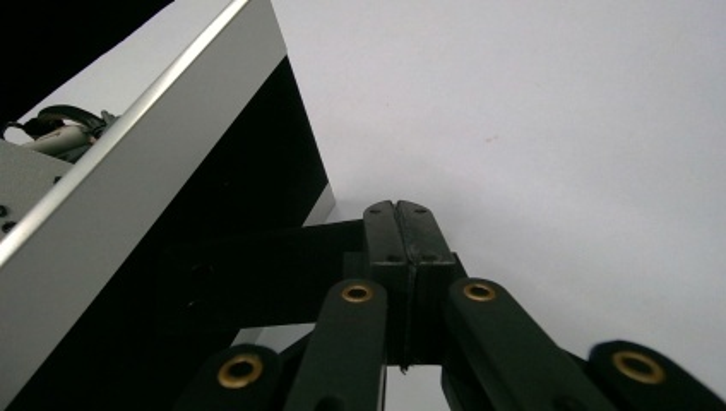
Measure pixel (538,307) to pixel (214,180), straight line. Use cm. Close to 16.6cm.
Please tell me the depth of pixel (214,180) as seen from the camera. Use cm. It's about 14.5cm away.
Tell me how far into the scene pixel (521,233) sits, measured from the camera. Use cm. Roughly 21.3cm.
